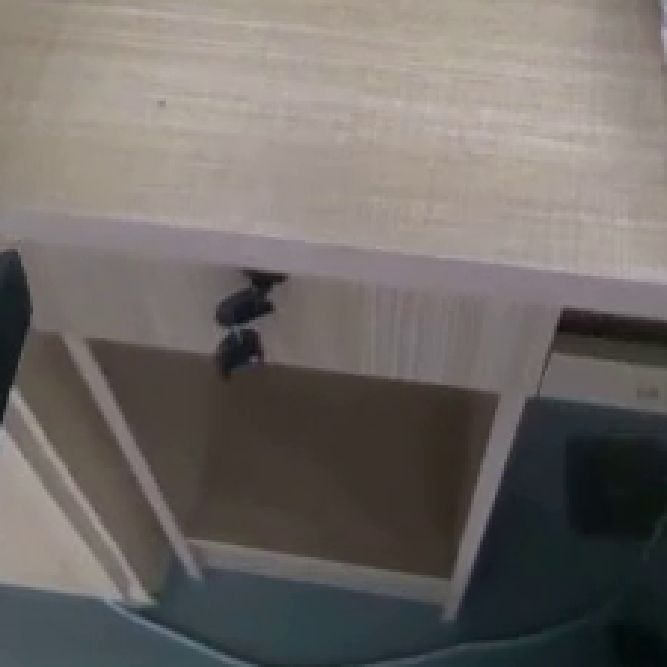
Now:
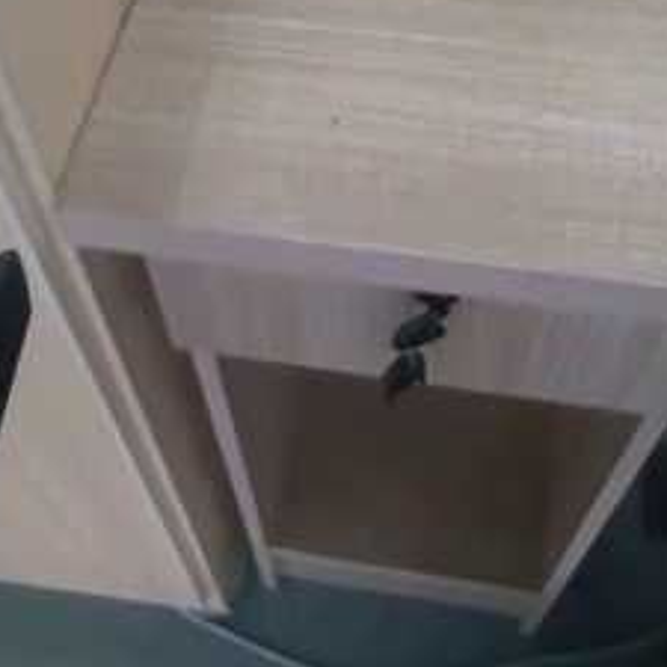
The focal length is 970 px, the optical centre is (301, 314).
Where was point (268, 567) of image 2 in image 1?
[188, 558]
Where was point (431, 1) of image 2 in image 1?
out of view
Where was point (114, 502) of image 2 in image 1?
[10, 488]
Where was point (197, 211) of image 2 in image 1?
[22, 191]
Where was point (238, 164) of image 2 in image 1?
[66, 146]
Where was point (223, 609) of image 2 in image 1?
[148, 600]
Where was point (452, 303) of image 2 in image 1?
[278, 281]
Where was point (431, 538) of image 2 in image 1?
[348, 527]
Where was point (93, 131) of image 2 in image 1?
out of view
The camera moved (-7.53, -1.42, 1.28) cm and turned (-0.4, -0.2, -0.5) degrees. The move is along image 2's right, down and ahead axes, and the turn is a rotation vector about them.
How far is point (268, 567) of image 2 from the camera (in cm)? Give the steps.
Same point in image 1: (188, 558)
Lens distortion: small
Corrected for the turn = (188, 558) rotated by (0.4, 0.2, 0.5) degrees = (190, 550)
Parallax in x = 190 - 268 = -78 px
Pixels from centre = 190 - 301 = -111 px
Depth = (focal length × move right - pixels from centre × move ahead) / parallax = (970 × (-7.53) - (-111) × 1.28) / (-78) = (-7304.1 - (-142.08)) / (-78) = -7162.02 / (-78) = 91.8 cm
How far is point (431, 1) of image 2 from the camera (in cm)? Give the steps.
Same point in image 1: out of view, so can't triangulate
Estimated depth ≈ 46.0 cm
